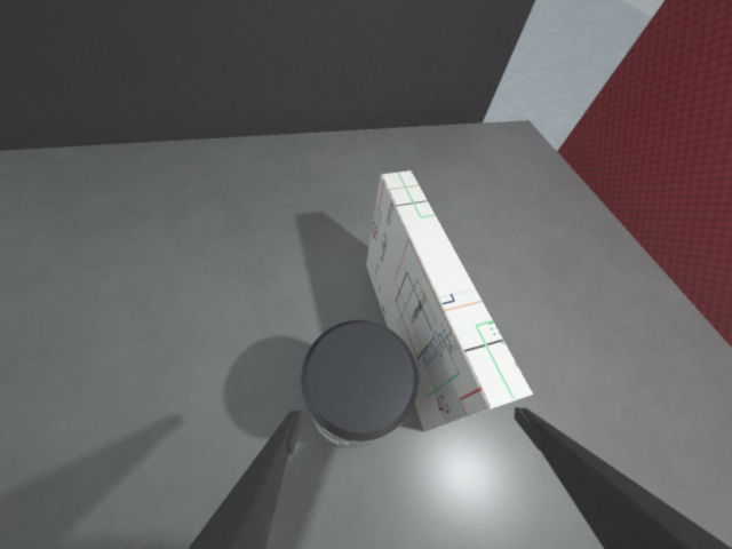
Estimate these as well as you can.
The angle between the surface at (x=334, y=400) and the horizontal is 0 degrees.
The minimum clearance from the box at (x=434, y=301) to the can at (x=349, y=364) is 0.02 m.
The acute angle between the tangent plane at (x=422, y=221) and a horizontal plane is 0 degrees.
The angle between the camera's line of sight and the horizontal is 57 degrees.
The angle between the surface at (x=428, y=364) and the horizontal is 90 degrees.
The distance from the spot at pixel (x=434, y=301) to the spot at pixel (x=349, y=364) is 0.07 m.
